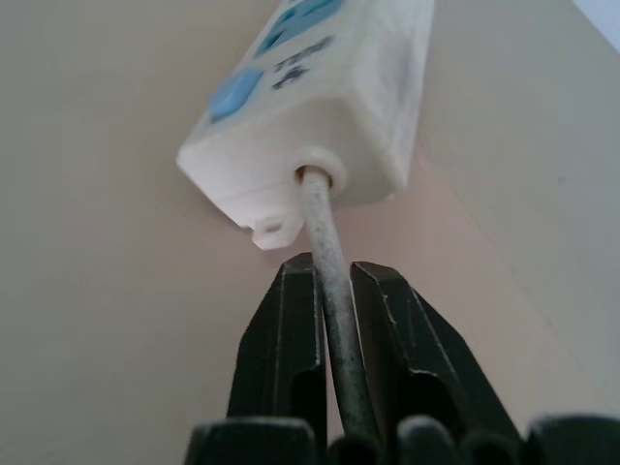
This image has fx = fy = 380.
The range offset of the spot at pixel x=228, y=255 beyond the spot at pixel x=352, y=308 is 50mm.
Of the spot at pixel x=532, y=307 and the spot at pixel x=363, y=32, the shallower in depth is the spot at pixel x=363, y=32.
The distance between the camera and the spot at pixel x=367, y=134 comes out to 95mm.
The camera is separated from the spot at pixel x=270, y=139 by 100mm.
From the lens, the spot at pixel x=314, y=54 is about 109mm away.
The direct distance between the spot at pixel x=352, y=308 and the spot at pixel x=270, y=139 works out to 49mm.
